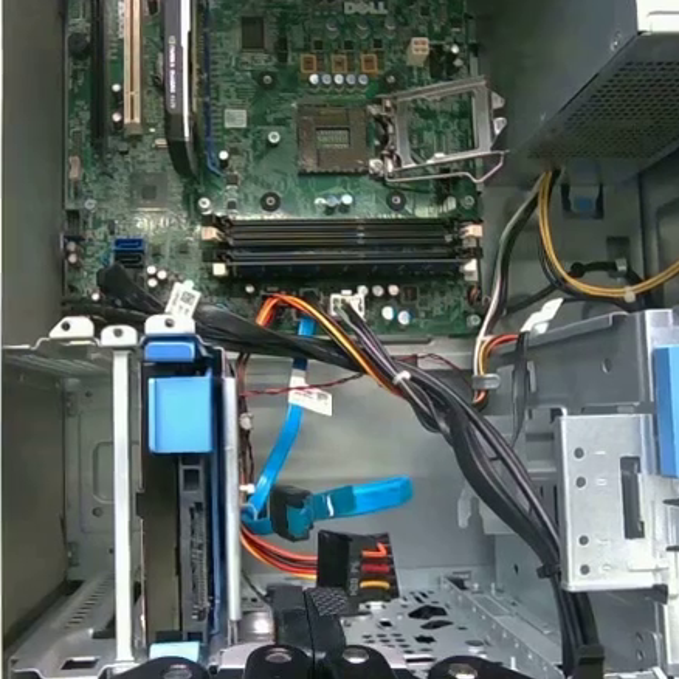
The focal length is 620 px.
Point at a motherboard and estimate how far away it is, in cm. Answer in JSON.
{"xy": [301, 140], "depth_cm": 36.4}
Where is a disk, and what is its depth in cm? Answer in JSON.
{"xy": [194, 543], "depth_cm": 21.7}
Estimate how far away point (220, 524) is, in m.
0.224
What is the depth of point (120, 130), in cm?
36.0
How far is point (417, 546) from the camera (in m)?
0.372
